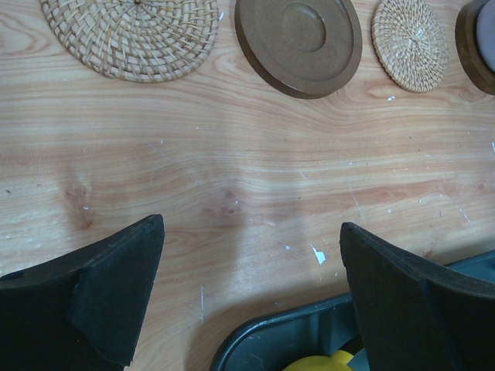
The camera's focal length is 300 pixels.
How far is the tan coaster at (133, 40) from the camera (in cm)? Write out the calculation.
Real span ≈ 9.2 cm
Edge pixels: (60, 41), (213, 41)
Span in the image = 213 - 60 = 153 px
Distance from the camera = focal length · real span / span in the image = 300 · 9.2 / 153 = 18.0 cm
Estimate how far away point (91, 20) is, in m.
0.179
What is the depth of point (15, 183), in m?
0.161
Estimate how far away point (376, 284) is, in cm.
10.3
